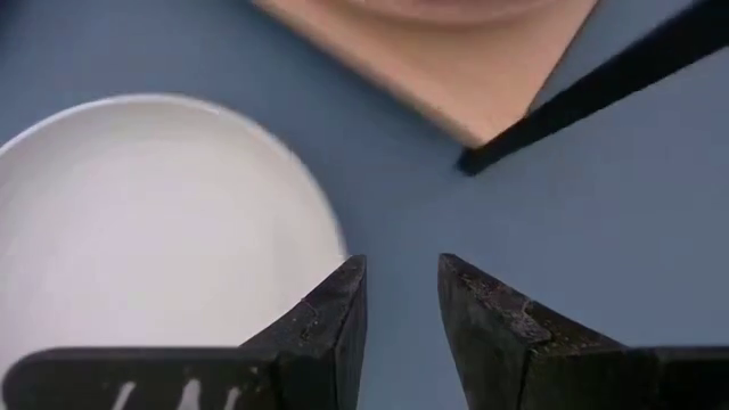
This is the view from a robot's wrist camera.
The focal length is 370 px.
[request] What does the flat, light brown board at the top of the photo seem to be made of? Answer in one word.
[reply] Wood
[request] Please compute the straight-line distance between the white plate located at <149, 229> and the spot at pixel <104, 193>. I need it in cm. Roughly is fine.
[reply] 3
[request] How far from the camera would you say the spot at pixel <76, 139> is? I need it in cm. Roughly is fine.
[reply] 20
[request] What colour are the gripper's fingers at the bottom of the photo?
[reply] Black
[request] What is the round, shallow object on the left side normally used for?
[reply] It is normally used for serving or holding food.
